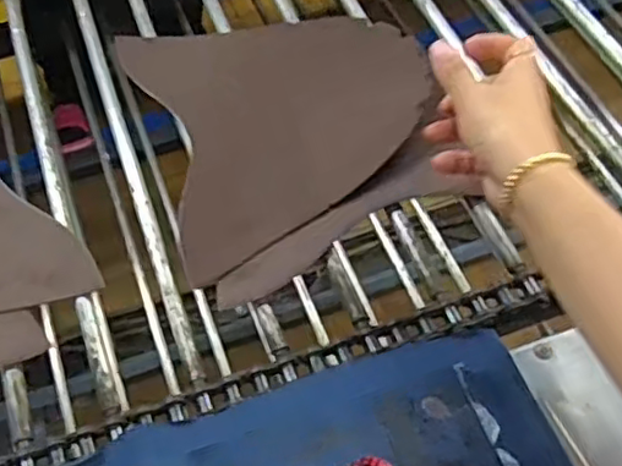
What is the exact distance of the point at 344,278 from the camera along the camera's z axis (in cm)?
50.7

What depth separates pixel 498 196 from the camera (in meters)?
0.453

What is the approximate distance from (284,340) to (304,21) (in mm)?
306

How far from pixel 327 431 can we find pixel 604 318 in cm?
16.2

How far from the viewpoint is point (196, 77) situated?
2.032 feet

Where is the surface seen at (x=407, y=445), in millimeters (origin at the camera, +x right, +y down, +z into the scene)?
(54, 121, 421)

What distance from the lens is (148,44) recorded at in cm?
65.3

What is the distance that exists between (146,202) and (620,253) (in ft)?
1.081

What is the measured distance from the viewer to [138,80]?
0.623 meters

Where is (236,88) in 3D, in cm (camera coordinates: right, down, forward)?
(-6.0, -11.7, 60.8)

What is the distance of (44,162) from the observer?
1.887 feet

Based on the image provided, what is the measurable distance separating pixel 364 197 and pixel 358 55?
14.3 centimetres

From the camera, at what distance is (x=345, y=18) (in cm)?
65.3

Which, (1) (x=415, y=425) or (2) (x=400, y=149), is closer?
(1) (x=415, y=425)

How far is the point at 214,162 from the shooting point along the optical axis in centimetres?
56.1

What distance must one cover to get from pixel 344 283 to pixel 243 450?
0.138 metres

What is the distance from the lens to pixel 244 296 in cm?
50.4

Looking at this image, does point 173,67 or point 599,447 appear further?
point 173,67

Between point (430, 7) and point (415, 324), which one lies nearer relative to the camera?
point (415, 324)

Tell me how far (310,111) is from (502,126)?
180 millimetres

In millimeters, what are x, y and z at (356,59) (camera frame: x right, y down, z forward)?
(37, -141, 615)

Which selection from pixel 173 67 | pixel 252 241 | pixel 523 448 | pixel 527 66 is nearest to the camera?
pixel 523 448

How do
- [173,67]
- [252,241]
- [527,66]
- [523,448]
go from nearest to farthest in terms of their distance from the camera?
[523,448]
[527,66]
[252,241]
[173,67]
